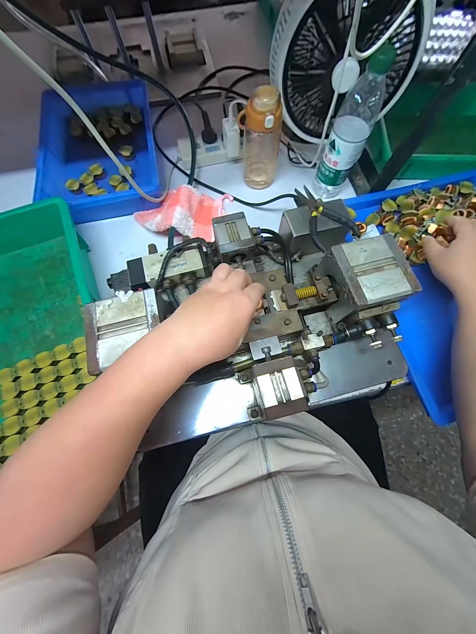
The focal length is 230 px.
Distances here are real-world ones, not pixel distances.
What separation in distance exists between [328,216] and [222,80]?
0.585 m

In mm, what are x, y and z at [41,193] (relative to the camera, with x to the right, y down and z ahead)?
(-394, -248, 460)

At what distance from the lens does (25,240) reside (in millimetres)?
451

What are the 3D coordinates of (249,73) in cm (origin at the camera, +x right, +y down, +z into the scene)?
(3.1, -65.8, 61.9)

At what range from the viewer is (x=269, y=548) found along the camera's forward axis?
16.8 cm

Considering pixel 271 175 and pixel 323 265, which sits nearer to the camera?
pixel 323 265

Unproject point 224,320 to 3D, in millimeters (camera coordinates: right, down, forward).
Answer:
(-14, 4, 231)

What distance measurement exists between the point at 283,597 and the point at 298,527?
39mm

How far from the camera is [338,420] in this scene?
0.456 meters

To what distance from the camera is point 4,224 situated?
0.417 m

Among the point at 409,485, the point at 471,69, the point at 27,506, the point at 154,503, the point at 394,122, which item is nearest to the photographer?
the point at 27,506

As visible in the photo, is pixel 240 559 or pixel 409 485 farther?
pixel 409 485

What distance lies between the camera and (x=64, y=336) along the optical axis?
418mm

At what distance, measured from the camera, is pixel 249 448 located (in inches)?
12.05

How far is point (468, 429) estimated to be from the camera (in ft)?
0.972

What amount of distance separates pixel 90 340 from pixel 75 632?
228mm

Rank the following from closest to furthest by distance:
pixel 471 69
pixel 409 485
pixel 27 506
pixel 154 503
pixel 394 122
1. pixel 27 506
2. pixel 471 69
3. pixel 154 503
4. pixel 394 122
5. pixel 409 485

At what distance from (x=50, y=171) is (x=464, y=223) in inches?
31.64

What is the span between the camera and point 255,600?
0.480 ft

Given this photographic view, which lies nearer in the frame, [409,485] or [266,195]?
[266,195]

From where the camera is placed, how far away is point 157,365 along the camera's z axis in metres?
0.197

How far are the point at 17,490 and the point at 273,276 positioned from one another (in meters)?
0.331

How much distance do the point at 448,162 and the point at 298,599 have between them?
70.9 centimetres
